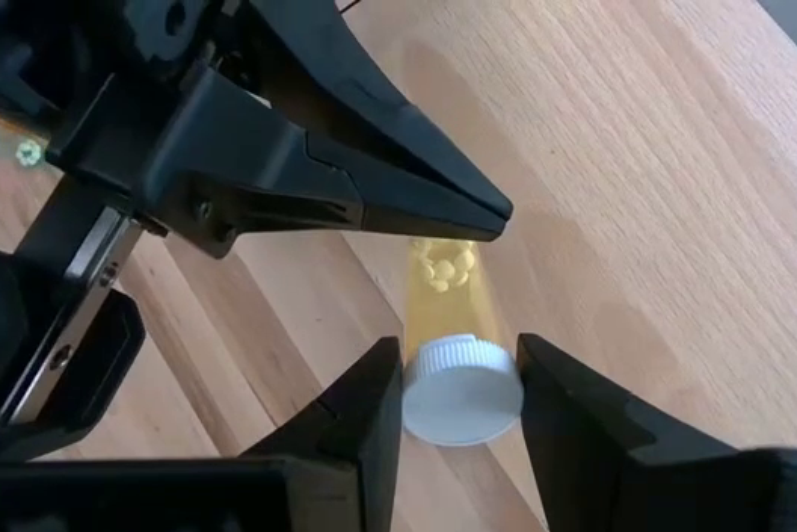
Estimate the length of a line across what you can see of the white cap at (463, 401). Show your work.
Real size ~ 2.4 cm
Endpoints: (463, 334), (463, 445)
Size in the image = 445 - 334 = 111 px
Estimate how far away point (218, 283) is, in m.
0.36
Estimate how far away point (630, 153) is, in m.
0.20
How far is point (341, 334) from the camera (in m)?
0.35
